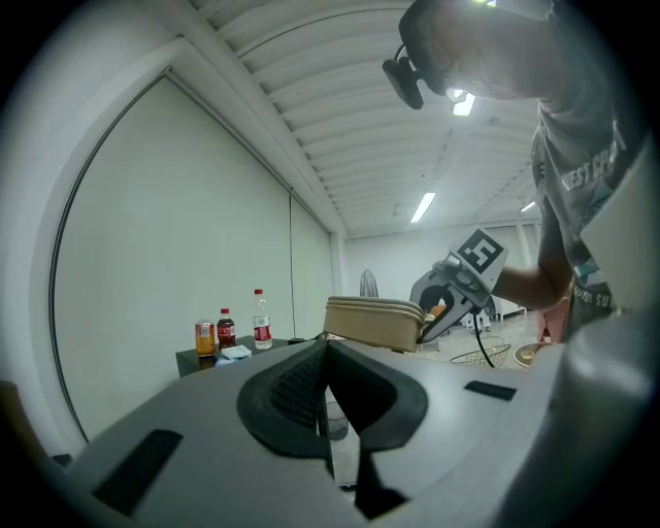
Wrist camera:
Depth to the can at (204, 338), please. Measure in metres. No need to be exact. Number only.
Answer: 0.4
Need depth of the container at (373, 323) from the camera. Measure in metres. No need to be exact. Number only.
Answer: 0.2
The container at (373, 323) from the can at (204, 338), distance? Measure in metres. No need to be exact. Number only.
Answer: 0.5
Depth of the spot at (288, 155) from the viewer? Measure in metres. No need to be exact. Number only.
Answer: 1.4
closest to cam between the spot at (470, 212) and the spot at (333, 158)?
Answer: spot at (333, 158)
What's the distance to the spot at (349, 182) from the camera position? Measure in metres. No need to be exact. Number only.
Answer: 2.3
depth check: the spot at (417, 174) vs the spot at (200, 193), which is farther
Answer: spot at (417, 174)
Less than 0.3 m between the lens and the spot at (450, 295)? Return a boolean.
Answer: true
